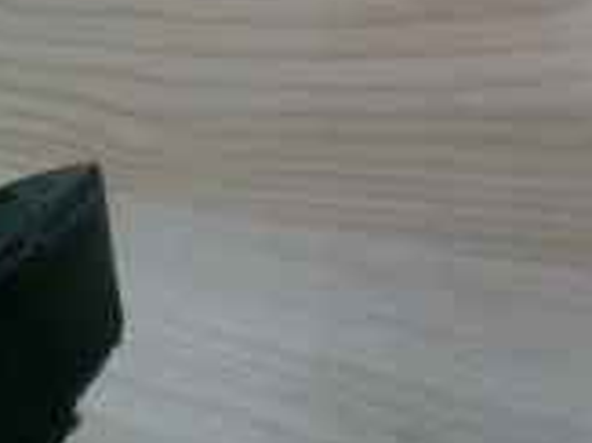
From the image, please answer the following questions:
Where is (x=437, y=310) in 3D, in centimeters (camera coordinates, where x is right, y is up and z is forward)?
(2.4, -1.5, 13.2)

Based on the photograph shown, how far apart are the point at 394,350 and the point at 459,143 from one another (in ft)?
0.143

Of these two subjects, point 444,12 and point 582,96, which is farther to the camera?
point 444,12

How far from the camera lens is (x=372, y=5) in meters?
0.177

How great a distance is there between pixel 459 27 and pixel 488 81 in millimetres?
18

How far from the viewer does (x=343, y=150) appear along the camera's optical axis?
15.6cm

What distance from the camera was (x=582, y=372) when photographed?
12.0 centimetres

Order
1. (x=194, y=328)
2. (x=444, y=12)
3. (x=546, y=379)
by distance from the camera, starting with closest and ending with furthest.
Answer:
(x=546, y=379), (x=194, y=328), (x=444, y=12)

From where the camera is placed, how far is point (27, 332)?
0.256ft

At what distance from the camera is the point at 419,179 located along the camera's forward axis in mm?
148

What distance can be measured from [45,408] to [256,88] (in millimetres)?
102

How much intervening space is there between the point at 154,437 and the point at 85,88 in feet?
0.275

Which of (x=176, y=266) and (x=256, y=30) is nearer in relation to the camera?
(x=176, y=266)

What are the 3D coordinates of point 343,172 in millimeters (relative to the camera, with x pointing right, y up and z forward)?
(9, 9, 153)

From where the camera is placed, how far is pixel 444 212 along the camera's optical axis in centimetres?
14.2

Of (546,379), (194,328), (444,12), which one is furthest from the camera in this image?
(444,12)

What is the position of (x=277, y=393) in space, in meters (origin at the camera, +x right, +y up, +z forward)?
(-0.002, -0.027, 0.132)

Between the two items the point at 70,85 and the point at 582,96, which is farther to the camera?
the point at 70,85

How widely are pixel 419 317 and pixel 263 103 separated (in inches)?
2.38

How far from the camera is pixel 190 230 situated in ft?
0.505

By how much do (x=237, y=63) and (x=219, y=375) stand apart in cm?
7.2

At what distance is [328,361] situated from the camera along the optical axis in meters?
0.133

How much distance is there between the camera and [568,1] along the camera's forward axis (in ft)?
0.538
